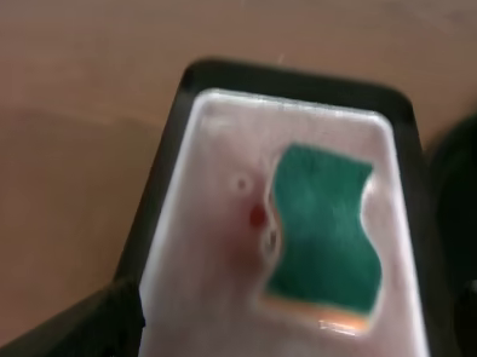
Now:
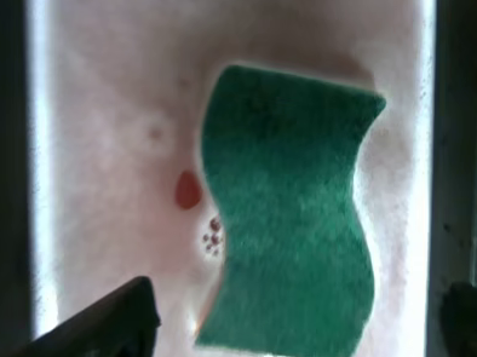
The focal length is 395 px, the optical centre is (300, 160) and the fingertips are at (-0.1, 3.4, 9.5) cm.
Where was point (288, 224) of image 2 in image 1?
[326, 220]
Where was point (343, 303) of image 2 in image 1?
[360, 272]
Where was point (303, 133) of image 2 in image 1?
[332, 175]
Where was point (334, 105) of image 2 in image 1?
[347, 168]
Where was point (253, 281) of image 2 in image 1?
[302, 255]
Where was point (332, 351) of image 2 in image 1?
[358, 302]
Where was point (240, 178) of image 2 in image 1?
[297, 194]
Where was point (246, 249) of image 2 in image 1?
[298, 235]
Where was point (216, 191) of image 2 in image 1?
[281, 202]
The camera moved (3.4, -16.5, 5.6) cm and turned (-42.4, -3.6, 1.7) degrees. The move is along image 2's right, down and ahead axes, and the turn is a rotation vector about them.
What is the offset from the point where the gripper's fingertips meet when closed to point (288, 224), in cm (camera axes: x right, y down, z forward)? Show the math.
Match in image 1: (326, 220)
Lens distortion: small
Without the rotation = (326, 220) rotated by (42.4, 3.6, -1.7) degrees = (357, -106)
Parallax in y = -106 - 224 = -330 px
Pixels from centre = -106 - 160 = -266 px
Depth = (focal length * move down - pixels from centre * move ahead) / parallax = (395 * (-16.5) - (-266) * 5.6) / (-330) = (-6517.5 - (-1489.6)) / (-330) = -5027.9 / (-330) = 15.2 cm
Right of the camera = (x - centre x) * depth / focal length = (288 - 300) * 15.2 / 395 = -0.5 cm
Down from the camera = (y - centre y) * depth / focal length = (224 - 160) * 15.2 / 395 = 2.5 cm
From the fingertips = (right, down, depth) - fingertips = (-0.5, 2.5, 15.2) - (-0.1, 3.4, 9.5) = (-0.4, -0.9, 5.7) cm
Between the fingers? no
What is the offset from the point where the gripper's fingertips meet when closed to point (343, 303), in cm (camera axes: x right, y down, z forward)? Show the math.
Match in image 1: (360, 272)
Lens distortion: small
Without the rotation = (360, 272) rotated by (42.4, 3.6, -1.7) degrees = (391, -41)
Parallax in y = -41 - 303 = -344 px
Pixels from centre = -41 - 160 = -201 px
Depth = (focal length * move down - pixels from centre * move ahead) / parallax = (395 * (-16.5) - (-201) * 5.6) / (-344) = (-6517.5 - (-1125.6)) / (-344) = -5391.9 / (-344) = 15.7 cm
Right of the camera = (x - centre x) * depth / focal length = (343 - 300) * 15.7 / 395 = 1.7 cm
Down from the camera = (y - centre y) * depth / focal length = (303 - 160) * 15.7 / 395 = 5.7 cm
From the fingertips = (right, down, depth) - fingertips = (1.7, 5.7, 15.7) - (-0.1, 3.4, 9.5) = (1.8, 2.3, 6.2) cm
Between the fingers? no
